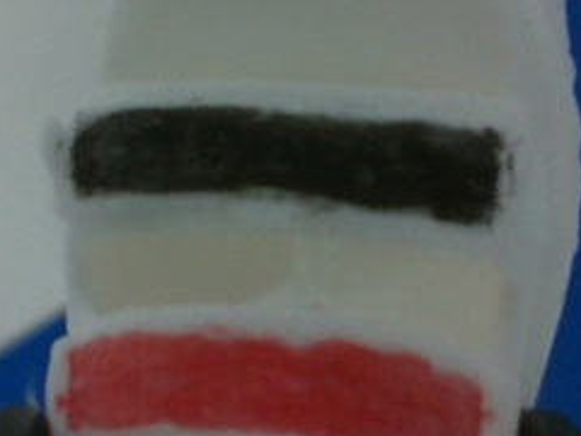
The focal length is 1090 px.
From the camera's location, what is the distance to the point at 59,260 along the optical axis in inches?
9.23

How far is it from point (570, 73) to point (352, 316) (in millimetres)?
130

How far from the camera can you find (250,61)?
0.350 feet

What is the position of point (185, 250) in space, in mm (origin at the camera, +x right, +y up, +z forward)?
(-10, -3, 101)

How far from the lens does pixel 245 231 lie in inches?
3.97

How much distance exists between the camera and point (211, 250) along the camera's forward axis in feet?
0.332

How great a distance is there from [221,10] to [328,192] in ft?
0.079

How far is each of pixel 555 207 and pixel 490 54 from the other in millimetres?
110

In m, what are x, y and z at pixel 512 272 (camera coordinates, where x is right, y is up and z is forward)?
(0.043, -0.011, 0.221)

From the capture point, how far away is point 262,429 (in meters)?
0.100

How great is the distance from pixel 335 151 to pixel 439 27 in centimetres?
2.2

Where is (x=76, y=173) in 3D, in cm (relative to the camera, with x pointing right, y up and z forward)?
(-2.1, 0.4, 10.7)

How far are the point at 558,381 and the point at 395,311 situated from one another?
12.9 cm

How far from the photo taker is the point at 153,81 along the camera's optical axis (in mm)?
106

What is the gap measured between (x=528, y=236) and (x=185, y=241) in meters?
0.130

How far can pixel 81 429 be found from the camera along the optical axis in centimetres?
10.2

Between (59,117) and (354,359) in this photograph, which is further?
(59,117)

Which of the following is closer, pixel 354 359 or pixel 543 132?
pixel 354 359

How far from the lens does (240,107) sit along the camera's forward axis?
0.332 ft

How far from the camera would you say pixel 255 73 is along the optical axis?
0.105m
